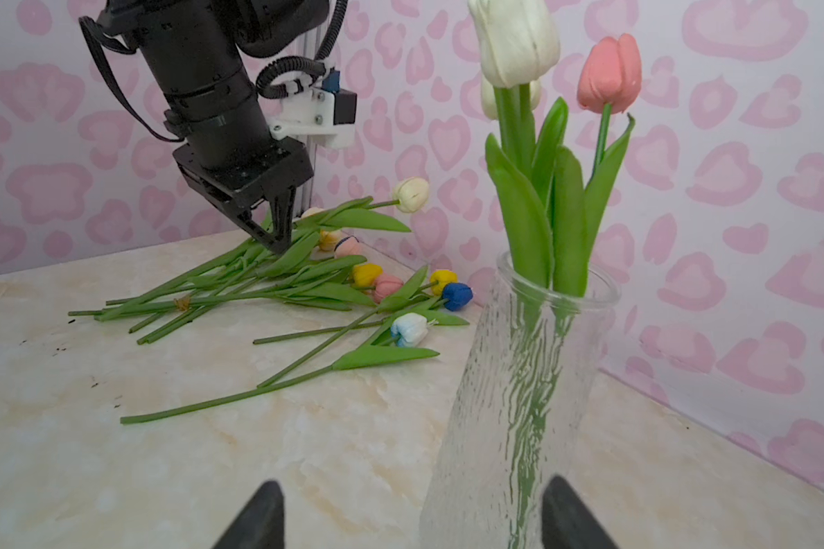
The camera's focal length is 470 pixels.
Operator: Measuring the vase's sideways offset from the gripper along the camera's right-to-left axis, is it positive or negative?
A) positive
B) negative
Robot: B
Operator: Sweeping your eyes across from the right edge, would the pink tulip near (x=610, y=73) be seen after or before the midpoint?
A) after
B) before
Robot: B
